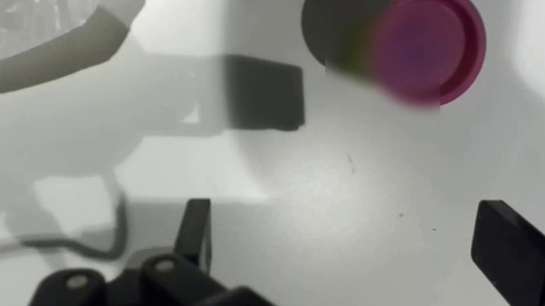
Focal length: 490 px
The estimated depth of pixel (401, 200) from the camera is 28.0 centimetres.
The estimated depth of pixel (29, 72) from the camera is 23.0 centimetres.
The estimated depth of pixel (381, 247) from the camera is 28.2 centimetres.
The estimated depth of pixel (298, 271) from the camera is 27.5 centimetres.
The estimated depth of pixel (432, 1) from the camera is 21.2 centimetres.
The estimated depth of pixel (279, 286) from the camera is 27.4 centimetres.
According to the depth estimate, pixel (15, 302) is 24.5 centimetres from the camera.
